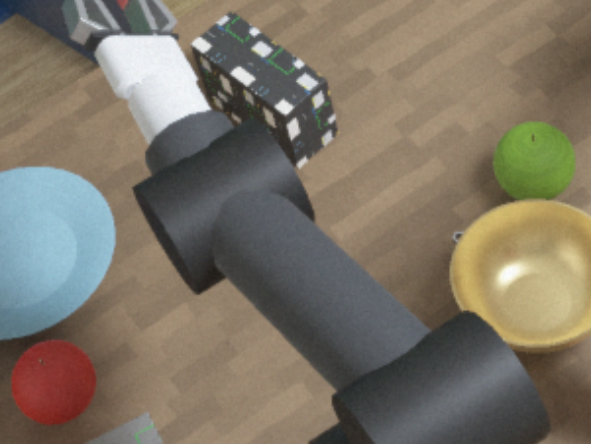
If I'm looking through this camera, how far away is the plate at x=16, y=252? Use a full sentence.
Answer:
The plate at x=16, y=252 appears at a camera distance of 5.4 feet.
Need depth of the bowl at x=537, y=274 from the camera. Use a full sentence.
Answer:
The camera's distance to the bowl at x=537, y=274 comes out to 5.0 feet.
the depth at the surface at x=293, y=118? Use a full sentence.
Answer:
The range from the camera to the surface at x=293, y=118 is 5.2 feet.
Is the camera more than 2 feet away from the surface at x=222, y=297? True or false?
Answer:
true
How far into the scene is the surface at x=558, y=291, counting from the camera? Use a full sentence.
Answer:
Relative to the camera, the surface at x=558, y=291 sits at a depth of 4.9 feet.
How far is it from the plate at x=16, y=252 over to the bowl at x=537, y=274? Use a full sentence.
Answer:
Measured point to point, the plate at x=16, y=252 and the bowl at x=537, y=274 are 1.8 feet apart.
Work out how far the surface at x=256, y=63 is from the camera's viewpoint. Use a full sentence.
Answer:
The distance from the camera to the surface at x=256, y=63 is 5.3 feet.
